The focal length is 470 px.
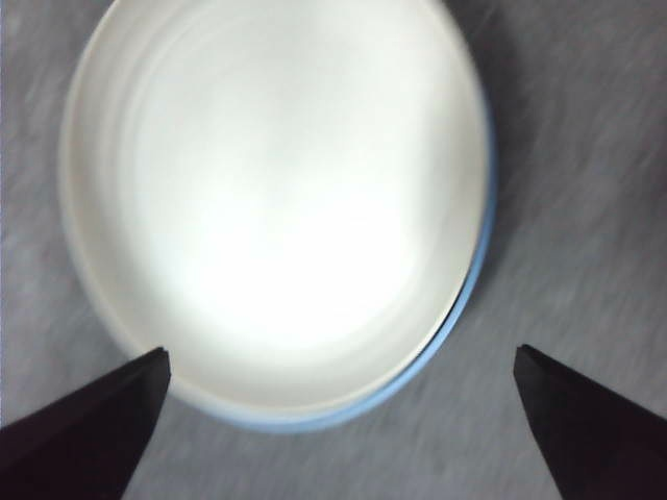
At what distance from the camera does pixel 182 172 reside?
0.824ft

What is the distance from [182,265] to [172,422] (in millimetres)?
96

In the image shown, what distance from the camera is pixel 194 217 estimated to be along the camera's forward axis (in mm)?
252

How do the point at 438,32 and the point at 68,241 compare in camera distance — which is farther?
the point at 68,241

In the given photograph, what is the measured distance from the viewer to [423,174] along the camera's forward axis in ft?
0.677

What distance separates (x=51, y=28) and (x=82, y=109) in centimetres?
8.3

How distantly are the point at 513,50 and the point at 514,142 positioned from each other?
37 millimetres

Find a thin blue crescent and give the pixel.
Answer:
(459, 314)

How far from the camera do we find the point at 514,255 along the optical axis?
7.75 inches

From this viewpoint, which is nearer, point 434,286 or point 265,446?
point 434,286

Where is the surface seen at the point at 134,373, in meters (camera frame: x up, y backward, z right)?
(-0.028, -0.105, -0.046)

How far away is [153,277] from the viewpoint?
0.259 meters

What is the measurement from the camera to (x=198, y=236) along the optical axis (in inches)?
9.94

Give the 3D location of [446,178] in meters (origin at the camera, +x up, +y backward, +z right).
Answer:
(0.030, -0.199, 0.044)

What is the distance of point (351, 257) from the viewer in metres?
0.223

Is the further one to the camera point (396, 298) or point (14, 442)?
point (396, 298)

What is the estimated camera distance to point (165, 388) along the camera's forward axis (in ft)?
0.398

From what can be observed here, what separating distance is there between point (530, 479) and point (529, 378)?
0.113 m
